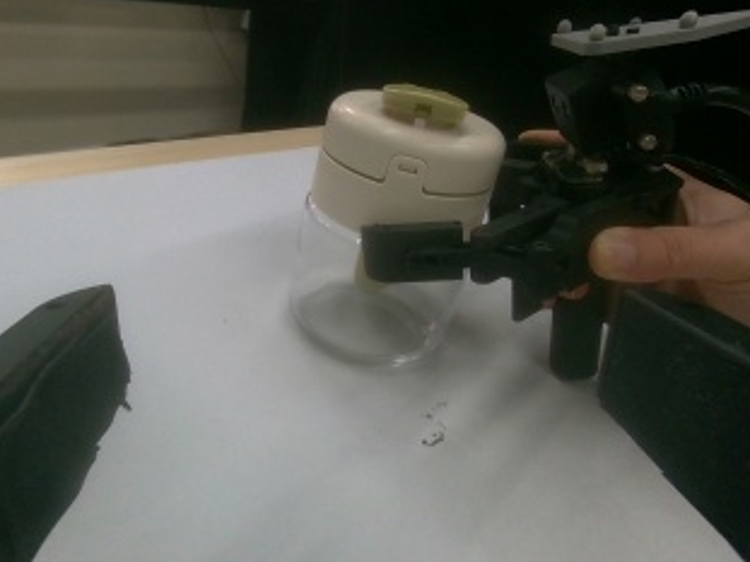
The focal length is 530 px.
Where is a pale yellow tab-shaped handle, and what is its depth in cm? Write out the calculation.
Pixel: (418, 102)
Opposite edges: (385, 95), (465, 113)
Span in pixels = sqrt((465 - 385)**2 + (113 - 95)**2) = 82 px
Physical span ~ 3.1 cm
Distance from the camera = focal length * physical span / span in pixels = 530 * 3.1 / 82 = 20.0 cm
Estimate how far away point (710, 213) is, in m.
0.209
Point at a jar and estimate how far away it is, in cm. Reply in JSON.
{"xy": [411, 155], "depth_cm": 20.0}
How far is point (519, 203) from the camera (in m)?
0.245
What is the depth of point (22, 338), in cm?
7.2
